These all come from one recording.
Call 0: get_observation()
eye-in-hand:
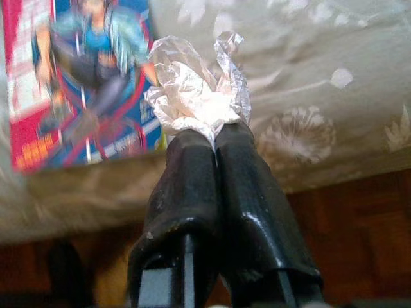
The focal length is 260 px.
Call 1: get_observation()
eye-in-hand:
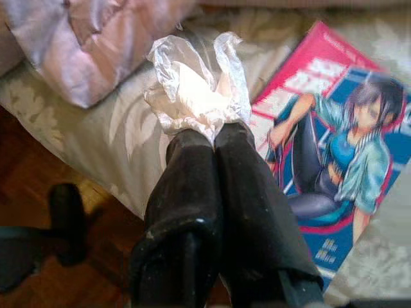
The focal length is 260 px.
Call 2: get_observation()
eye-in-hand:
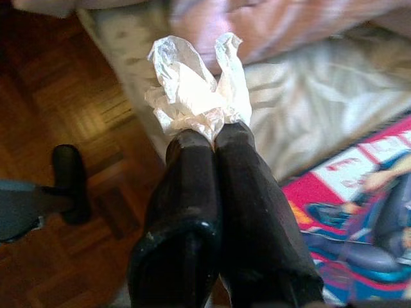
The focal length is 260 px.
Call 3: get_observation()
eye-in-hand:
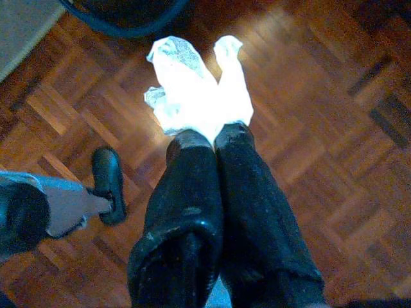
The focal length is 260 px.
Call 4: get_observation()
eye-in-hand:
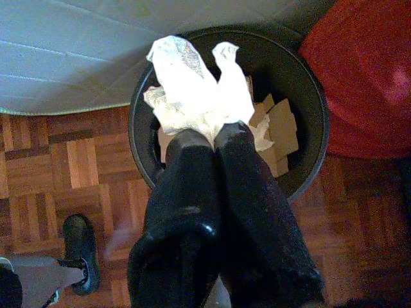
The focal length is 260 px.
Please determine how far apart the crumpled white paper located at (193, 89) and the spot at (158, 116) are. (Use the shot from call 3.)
1.8 cm

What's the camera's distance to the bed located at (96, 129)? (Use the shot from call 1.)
24.5 cm

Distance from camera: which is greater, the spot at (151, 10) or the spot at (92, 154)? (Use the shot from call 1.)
the spot at (92, 154)

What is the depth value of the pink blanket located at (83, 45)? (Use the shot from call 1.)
20.3 cm

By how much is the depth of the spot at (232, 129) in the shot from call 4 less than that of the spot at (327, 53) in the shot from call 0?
16.7 cm

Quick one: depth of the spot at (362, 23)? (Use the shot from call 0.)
25.7 cm

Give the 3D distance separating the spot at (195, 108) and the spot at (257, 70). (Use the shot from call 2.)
13.7 cm

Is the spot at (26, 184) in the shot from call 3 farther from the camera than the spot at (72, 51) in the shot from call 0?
yes

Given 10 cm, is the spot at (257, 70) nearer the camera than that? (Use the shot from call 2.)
no

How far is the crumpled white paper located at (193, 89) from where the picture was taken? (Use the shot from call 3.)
9.5 cm

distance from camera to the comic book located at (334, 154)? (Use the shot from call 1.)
21.1 cm

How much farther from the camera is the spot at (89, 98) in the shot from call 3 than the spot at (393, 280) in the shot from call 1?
41.2 cm

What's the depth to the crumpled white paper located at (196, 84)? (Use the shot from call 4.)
9.8 cm

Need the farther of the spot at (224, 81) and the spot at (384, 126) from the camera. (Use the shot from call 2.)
the spot at (384, 126)

